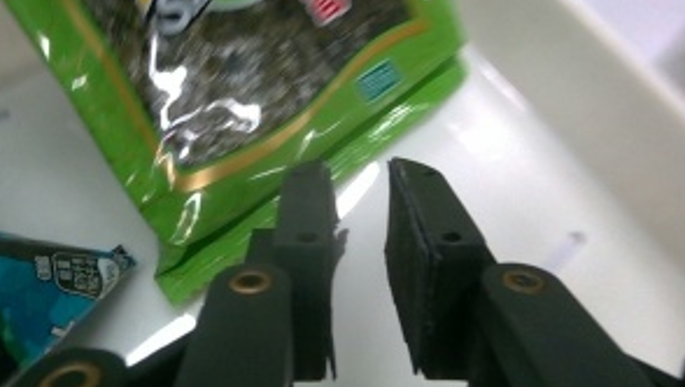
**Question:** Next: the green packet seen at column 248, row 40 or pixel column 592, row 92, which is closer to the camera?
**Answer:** The green packet seen at column 248, row 40

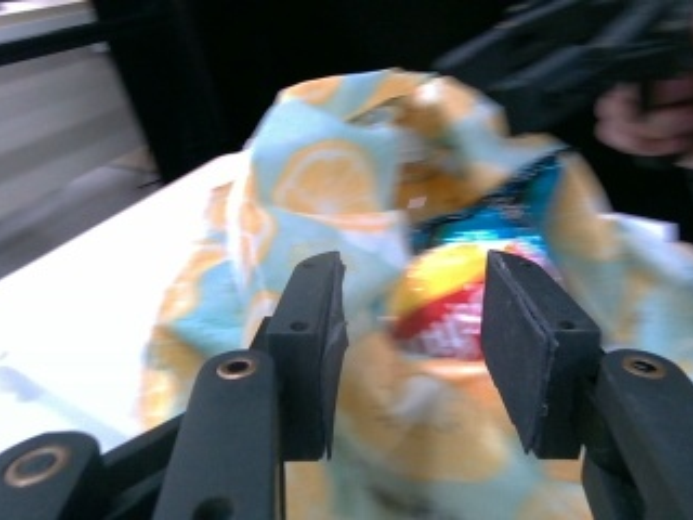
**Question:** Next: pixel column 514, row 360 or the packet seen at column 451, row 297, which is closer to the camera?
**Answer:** Pixel column 514, row 360

